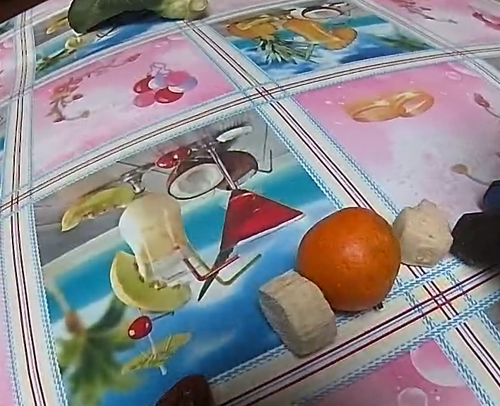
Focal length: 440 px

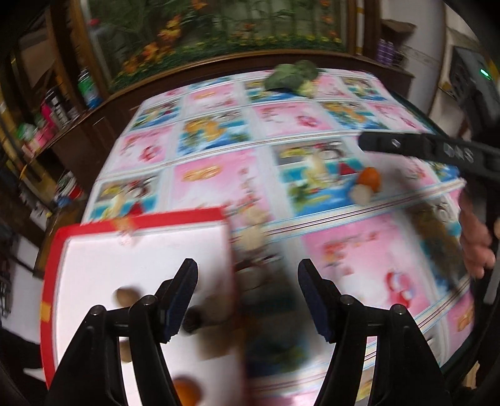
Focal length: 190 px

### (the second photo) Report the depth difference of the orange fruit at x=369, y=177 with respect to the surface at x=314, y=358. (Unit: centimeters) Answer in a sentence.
The distance from the camera to the orange fruit at x=369, y=177 minus the distance to the surface at x=314, y=358 comes out to 6.6 centimetres.

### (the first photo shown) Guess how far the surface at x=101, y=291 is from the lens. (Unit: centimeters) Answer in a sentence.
Measured from the camera, the surface at x=101, y=291 is 15.9 centimetres away.

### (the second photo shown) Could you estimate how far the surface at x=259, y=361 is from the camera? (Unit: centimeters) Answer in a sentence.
Looking through the camera, the surface at x=259, y=361 is about 12.3 centimetres away.

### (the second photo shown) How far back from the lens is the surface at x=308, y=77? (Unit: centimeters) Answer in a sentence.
Measured from the camera, the surface at x=308, y=77 is 36.7 centimetres away.

